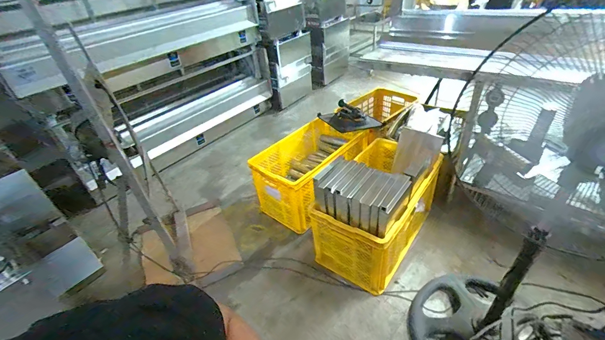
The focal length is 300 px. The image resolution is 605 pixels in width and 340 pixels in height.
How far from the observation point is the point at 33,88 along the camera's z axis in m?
1.48

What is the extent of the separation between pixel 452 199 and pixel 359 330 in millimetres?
831

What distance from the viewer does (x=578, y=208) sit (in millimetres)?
1273

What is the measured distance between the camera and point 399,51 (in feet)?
5.05

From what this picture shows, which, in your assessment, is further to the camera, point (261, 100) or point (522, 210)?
point (261, 100)

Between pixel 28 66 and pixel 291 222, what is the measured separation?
4.670 feet

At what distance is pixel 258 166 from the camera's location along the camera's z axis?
5.172ft

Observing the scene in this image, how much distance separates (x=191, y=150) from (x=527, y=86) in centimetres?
224.8

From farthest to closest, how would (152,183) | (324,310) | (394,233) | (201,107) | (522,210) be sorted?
(201,107)
(152,183)
(522,210)
(324,310)
(394,233)

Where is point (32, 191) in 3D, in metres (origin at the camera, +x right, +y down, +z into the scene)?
(-1.086, 0.085, 1.208)

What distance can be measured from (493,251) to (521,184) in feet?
1.13

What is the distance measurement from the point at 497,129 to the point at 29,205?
2.36 m

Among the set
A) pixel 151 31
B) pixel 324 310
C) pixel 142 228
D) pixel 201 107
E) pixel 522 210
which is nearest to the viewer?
pixel 324 310

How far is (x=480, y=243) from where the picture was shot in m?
1.48

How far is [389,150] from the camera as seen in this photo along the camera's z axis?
1640 millimetres

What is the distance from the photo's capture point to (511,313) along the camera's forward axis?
1.03 m

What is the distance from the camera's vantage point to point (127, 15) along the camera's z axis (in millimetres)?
2150

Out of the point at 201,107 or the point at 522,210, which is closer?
the point at 522,210

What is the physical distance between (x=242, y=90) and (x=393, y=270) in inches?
78.12

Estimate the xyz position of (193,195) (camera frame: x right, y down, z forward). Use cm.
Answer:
(-71.1, 16.6, 197.0)

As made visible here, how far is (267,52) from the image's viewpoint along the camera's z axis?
2717mm

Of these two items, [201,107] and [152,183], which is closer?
[152,183]

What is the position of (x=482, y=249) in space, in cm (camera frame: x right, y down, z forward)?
(88.1, 39.0, 147.1)
